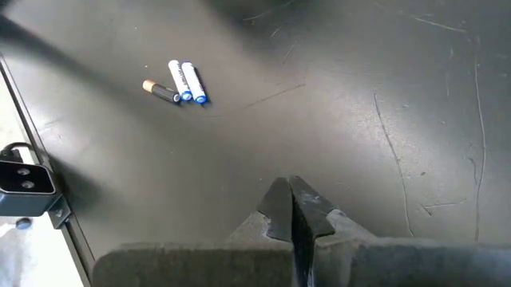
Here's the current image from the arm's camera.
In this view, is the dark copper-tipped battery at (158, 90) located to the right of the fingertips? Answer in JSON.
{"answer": false}

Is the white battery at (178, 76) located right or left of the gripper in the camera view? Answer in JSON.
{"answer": "left"}

